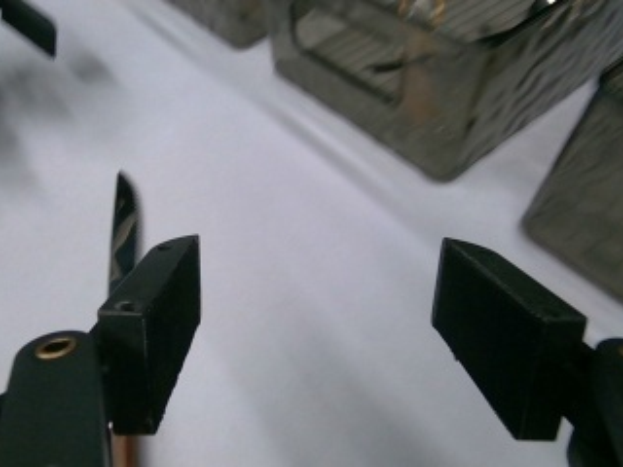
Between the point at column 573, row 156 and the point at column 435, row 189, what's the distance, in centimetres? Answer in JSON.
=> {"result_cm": 6.7}
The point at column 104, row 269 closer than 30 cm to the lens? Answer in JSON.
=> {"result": true}
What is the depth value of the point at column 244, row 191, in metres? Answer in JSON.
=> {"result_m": 0.227}
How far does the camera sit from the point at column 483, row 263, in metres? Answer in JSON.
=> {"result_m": 0.089}
